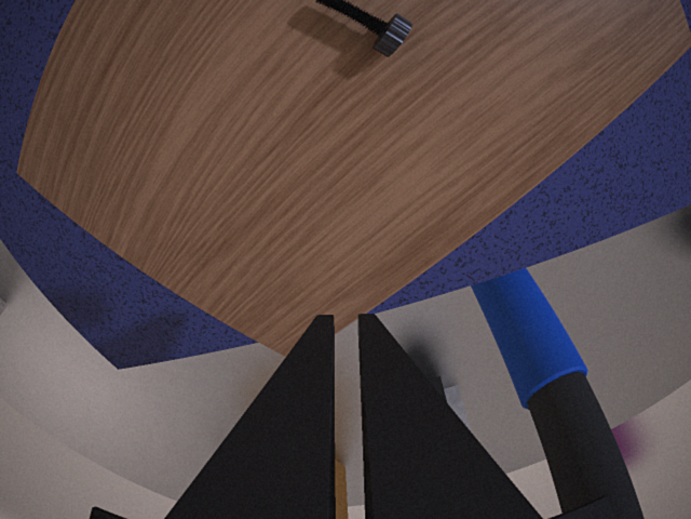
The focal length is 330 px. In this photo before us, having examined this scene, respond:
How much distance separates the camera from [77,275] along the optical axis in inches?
7.70

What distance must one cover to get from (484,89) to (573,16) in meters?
0.072

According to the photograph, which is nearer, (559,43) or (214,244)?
(559,43)

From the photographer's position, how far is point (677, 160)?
153mm

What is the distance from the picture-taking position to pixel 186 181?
159mm

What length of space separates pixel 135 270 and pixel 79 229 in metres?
0.052

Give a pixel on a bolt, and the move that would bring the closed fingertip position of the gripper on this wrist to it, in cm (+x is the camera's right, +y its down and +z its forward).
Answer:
[383, 30], offset (1.5, -10.9, 2.3)

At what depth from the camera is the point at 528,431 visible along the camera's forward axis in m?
2.139

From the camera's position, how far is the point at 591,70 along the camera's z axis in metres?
0.124

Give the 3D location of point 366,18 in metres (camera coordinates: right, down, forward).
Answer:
(0.009, -0.097, 0.107)

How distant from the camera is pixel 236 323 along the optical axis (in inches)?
8.98

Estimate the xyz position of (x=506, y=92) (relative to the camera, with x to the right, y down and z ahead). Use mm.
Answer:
(82, -85, 136)

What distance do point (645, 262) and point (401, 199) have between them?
1614 millimetres

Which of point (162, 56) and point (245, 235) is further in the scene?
point (245, 235)

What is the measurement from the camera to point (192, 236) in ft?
0.592

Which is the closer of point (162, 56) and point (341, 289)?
point (162, 56)

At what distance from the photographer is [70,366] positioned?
1.351 m

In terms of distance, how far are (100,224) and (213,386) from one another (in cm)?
146.0
